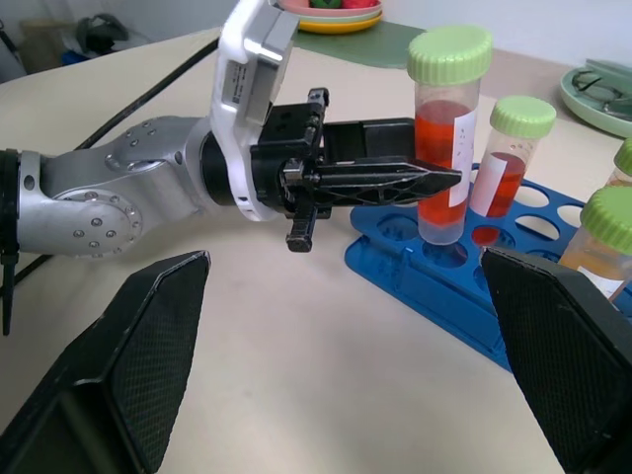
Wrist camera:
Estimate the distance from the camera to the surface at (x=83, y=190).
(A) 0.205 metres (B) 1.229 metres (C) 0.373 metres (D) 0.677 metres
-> A
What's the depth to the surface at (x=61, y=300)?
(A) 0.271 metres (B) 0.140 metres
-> A
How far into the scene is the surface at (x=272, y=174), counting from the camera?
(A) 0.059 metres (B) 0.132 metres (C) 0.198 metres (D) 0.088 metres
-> C
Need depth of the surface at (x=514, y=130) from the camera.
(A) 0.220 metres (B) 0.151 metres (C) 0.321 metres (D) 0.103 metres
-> A
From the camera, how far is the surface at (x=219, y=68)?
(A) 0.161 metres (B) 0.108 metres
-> A
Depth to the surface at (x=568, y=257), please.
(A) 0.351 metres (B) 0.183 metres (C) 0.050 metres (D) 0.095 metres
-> B
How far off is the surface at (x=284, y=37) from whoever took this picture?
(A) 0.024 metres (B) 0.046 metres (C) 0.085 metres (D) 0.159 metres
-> D
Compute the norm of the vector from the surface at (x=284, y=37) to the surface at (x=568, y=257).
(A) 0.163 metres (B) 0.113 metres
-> A
